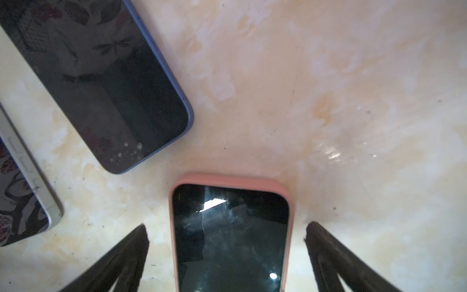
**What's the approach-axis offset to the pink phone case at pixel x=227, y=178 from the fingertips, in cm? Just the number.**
1.7

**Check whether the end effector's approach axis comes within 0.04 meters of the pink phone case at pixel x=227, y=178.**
Yes

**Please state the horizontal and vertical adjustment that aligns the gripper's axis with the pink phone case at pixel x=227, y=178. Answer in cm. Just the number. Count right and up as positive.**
(-0.1, 2.4)

